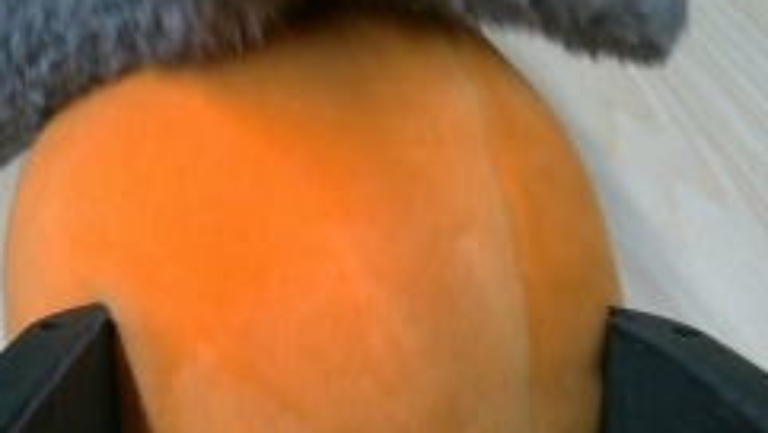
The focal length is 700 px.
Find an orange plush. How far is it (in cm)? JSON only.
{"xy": [313, 202], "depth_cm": 8.5}
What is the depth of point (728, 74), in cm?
24.8
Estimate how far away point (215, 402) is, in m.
0.085
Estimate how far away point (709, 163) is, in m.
0.228
